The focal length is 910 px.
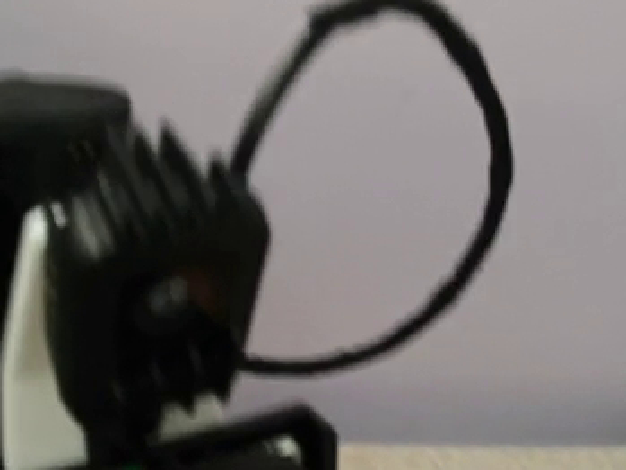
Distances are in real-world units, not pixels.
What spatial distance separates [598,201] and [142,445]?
0.64m

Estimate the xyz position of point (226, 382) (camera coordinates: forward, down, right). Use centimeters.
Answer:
(16.8, 2.7, -1.6)

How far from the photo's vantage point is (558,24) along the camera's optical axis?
2.200ft

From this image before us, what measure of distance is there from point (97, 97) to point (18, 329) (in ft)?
0.32

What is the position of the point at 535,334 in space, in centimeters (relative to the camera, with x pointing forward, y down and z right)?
(83.5, 9.3, 20.7)

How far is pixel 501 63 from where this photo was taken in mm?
678

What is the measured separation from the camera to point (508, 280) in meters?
0.79

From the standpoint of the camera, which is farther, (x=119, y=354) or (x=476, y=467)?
(x=476, y=467)

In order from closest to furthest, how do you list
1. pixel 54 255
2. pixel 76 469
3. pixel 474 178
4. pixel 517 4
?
pixel 54 255
pixel 76 469
pixel 517 4
pixel 474 178

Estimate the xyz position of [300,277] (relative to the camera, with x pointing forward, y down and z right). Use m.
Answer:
(0.739, 0.034, -0.010)

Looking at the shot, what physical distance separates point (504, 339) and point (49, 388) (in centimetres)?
68.9

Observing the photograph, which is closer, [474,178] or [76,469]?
[76,469]

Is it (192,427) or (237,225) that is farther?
(192,427)

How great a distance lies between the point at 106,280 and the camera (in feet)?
0.45

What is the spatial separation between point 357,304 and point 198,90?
238 mm

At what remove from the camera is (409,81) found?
668 mm

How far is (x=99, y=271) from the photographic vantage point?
13.5 centimetres

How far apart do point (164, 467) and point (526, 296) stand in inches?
25.65

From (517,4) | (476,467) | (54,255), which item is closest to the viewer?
(54,255)

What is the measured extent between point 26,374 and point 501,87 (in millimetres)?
565

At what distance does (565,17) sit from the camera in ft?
2.19

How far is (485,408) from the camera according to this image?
2.858ft

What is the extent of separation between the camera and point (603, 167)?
75.2cm
